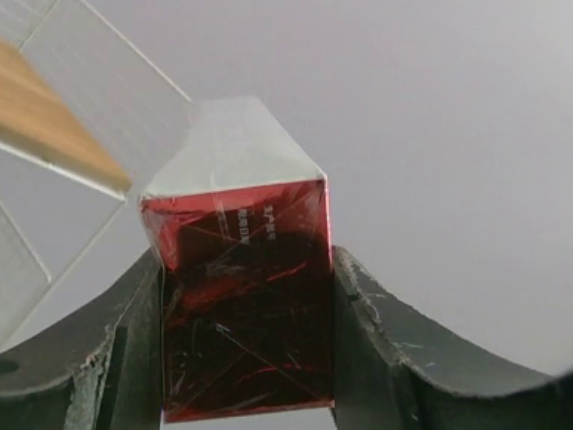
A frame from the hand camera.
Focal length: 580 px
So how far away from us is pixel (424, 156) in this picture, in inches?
25.8 inches, roughly.
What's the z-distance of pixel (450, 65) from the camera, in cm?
Pixel (450, 65) sits about 63.5 centimetres away.
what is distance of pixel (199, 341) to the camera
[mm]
127 millimetres, roughly.
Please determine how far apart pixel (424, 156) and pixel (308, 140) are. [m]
Just about 0.133 metres.
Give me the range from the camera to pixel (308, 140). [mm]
It's about 633 millimetres away.
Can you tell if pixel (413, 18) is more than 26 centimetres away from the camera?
Yes
